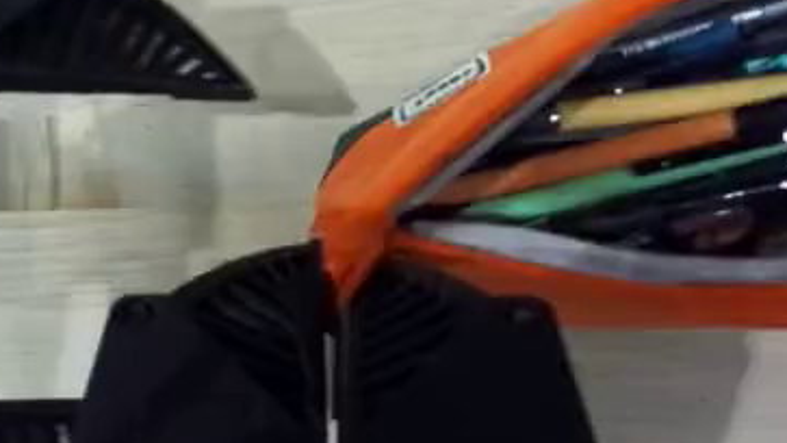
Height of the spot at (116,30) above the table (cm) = 11.9
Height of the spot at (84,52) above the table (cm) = 12.4
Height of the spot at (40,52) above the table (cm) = 13.1
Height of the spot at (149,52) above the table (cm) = 11.1
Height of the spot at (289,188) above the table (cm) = 0.0
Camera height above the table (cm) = 31.5
